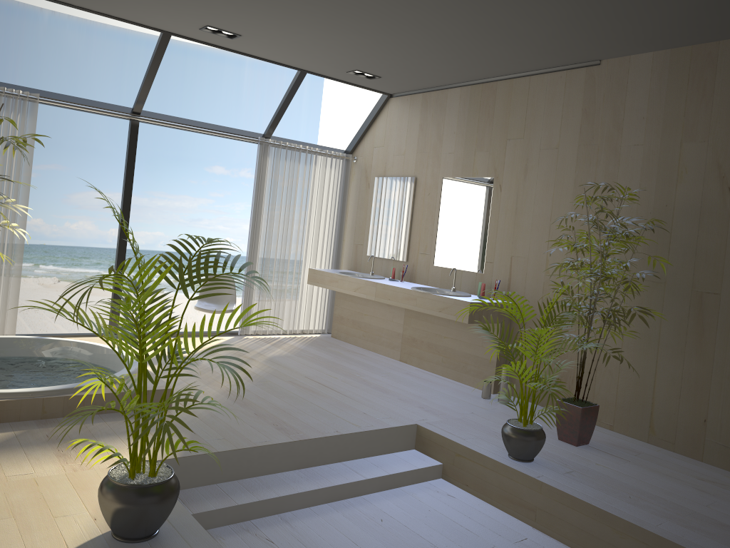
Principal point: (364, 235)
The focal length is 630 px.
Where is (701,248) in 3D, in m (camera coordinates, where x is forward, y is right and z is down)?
(4.18, 2.23, 0.08)

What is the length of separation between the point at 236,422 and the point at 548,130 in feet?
11.0

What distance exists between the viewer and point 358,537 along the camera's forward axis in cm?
314

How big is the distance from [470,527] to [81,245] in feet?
46.2

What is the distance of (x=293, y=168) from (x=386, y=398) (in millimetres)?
2965

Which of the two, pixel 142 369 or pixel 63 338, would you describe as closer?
pixel 142 369

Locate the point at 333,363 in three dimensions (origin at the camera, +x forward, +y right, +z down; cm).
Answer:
(583, -29, 118)

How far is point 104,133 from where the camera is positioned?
15.4 meters

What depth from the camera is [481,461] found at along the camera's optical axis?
12.4 feet

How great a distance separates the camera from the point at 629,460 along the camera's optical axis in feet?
12.9

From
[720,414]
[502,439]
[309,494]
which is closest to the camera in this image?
[309,494]

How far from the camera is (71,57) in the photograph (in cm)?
1488

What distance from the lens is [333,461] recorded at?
3.83 meters

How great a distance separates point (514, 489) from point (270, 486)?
137 centimetres

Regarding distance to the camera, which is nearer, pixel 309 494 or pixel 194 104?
pixel 309 494

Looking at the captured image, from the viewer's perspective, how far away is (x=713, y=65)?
13.8 ft

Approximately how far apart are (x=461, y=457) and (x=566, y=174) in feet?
7.90

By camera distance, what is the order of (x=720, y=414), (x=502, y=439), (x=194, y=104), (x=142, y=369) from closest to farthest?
1. (x=142, y=369)
2. (x=502, y=439)
3. (x=720, y=414)
4. (x=194, y=104)

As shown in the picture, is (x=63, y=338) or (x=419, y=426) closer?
(x=419, y=426)

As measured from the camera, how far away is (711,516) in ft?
10.5

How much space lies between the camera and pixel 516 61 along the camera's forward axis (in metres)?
5.16

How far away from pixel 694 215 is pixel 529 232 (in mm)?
1353

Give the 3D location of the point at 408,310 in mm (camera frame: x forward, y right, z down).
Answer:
(6201, 431, 726)
